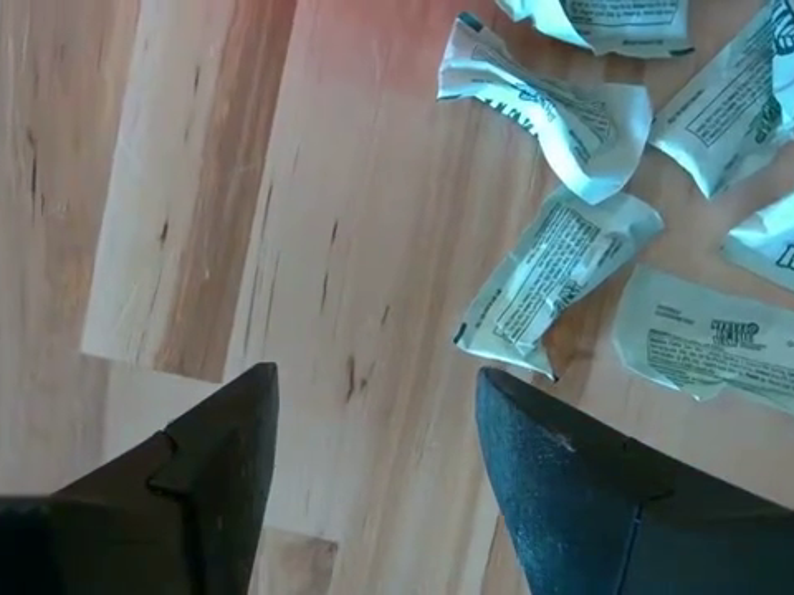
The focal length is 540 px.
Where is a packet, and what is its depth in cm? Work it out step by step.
Pixel: (588, 123)
Edge pixels: (440, 70), (639, 154)
Span in pixels = sqrt((639 - 440)^2 + (154 - 70)^2) = 216 px
Real span ≈ 5.9 cm
Distance from the camera = focal length * real span / span in pixels = 540 * 5.9 / 216 = 14.8 cm
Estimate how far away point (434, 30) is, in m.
0.15
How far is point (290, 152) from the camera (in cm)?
15.2
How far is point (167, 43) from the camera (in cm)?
15.1
